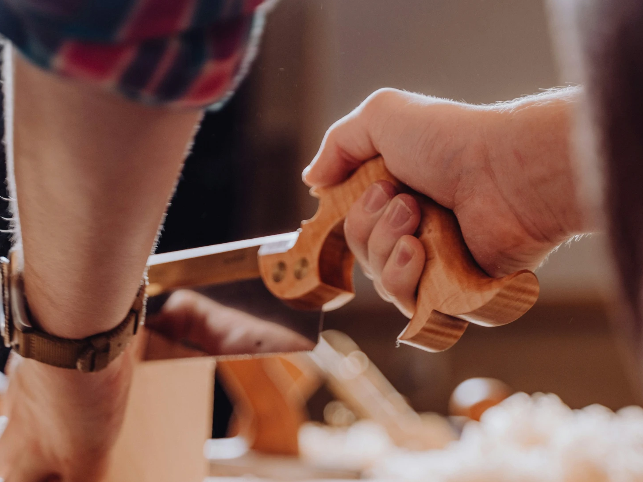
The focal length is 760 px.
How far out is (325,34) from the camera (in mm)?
600

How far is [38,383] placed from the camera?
448 mm

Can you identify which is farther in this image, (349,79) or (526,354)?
(526,354)

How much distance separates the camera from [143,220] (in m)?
0.31

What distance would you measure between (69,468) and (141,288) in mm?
137

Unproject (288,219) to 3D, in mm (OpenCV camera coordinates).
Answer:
(-31, -20, 716)

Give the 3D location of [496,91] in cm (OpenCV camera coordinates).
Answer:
(14, -12, 63)

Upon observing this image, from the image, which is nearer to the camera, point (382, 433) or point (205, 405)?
point (205, 405)

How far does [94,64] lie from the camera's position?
0.24 metres

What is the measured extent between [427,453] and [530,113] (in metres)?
0.48

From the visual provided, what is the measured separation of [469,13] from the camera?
586mm

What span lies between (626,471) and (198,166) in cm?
47

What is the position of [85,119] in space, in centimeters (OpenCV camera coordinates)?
(-8, -4, 26)

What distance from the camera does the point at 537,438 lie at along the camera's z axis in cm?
77

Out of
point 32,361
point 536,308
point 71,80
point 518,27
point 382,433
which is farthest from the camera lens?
point 536,308

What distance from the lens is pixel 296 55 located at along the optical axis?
59cm

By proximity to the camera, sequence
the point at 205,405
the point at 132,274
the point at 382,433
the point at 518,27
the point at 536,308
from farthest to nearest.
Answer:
the point at 536,308
the point at 382,433
the point at 518,27
the point at 205,405
the point at 132,274

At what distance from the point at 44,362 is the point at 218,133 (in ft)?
0.74

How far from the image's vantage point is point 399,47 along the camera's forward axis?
1.93 feet

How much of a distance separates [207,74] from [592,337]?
1531mm

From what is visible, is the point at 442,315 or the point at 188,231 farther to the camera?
the point at 188,231

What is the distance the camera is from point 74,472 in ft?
1.56

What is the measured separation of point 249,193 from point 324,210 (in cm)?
19
